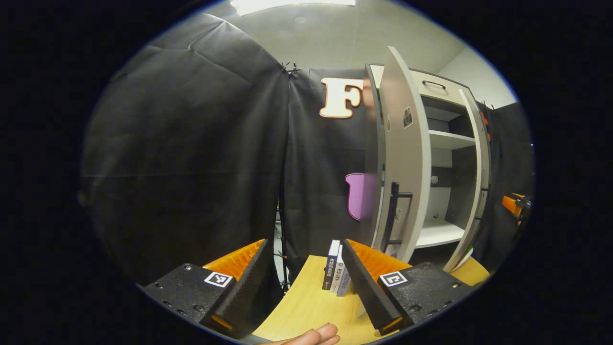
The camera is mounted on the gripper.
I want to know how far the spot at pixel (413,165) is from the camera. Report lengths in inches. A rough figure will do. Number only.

8

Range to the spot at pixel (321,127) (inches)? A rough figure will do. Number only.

30

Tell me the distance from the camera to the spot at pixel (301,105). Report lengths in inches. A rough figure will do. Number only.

31

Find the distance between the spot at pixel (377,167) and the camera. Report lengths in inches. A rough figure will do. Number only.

16

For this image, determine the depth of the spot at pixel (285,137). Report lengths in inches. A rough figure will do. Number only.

30

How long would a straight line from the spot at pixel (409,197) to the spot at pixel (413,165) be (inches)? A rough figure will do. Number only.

2

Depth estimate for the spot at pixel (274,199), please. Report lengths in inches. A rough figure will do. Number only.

26

